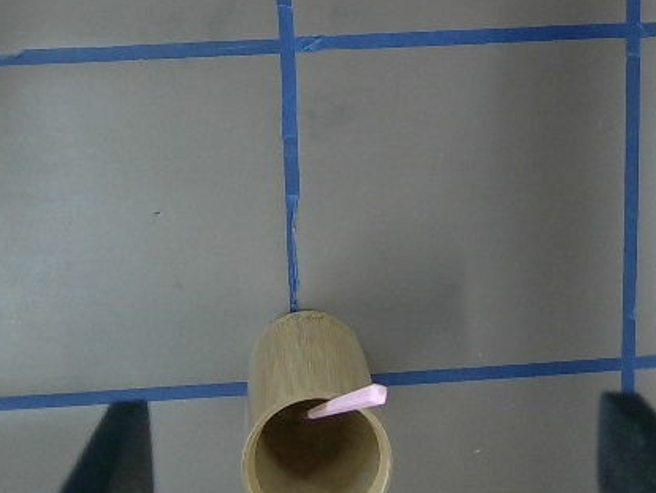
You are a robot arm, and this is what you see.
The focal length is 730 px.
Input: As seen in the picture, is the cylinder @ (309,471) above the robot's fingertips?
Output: No.
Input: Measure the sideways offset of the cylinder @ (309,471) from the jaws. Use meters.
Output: Maybe 0.017 m left.
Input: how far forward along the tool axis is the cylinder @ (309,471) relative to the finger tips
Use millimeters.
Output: 269 mm more.
